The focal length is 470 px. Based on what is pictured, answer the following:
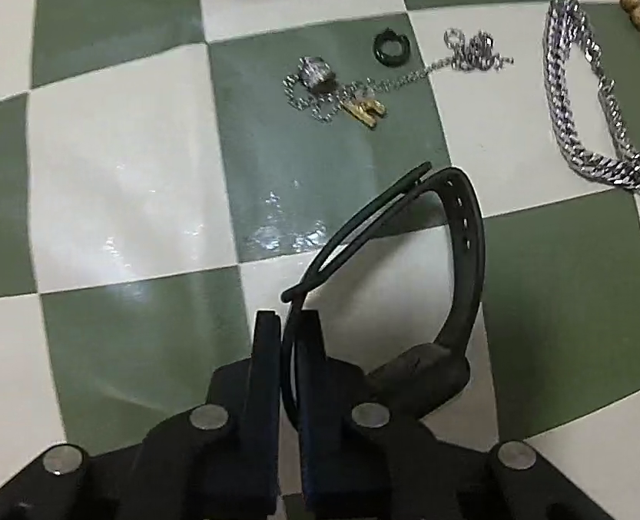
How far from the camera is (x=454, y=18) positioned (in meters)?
0.158

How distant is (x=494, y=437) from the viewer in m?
0.150

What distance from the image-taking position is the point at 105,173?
0.498ft

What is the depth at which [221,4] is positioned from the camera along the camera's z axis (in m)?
0.156

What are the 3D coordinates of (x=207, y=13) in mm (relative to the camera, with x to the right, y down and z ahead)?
(-42, -92, 156)

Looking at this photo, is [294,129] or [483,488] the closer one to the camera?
[483,488]

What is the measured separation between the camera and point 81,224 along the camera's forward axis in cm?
15.1

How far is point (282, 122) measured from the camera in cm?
15.4

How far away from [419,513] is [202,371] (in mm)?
103

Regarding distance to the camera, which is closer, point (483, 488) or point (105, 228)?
point (483, 488)

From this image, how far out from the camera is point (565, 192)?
155mm

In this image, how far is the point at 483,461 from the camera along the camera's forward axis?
7.5cm

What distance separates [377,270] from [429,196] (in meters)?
0.030

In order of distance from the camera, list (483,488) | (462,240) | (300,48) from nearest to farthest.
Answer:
(483,488)
(462,240)
(300,48)

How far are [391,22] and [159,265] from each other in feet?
0.396

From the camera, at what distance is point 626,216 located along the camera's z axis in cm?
15.6

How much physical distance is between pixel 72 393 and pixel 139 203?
0.074 metres

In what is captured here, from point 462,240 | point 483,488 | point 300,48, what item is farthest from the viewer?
point 300,48

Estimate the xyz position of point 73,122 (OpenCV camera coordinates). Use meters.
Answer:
(-0.092, -0.049, 0.152)

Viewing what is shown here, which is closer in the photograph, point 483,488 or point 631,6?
point 483,488

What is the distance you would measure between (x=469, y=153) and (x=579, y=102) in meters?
0.055

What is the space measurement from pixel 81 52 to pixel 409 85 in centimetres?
12.7

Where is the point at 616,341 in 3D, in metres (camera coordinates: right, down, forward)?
(0.113, 0.034, 0.153)
